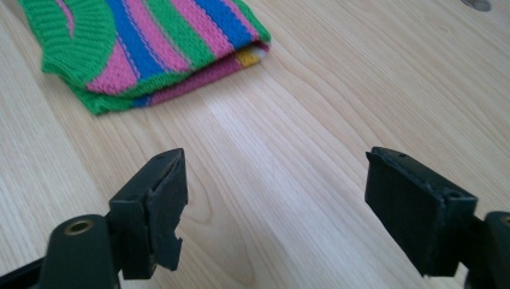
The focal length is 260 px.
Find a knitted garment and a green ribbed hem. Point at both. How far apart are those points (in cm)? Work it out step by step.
Knitted garment: at (134, 51), depth ≈ 15.6 cm
Green ribbed hem: at (77, 54), depth ≈ 15.0 cm
Difference across the image ≈ 3.1 cm
Depth difference = 15.6 − 15.0 = 0.6 cm
Total distance = √(difference across the image² + depth difference²) = √(3.1² + 0.6²) = 3.2 cm
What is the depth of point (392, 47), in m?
0.24
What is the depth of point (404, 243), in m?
0.07
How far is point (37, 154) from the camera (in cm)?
13.4
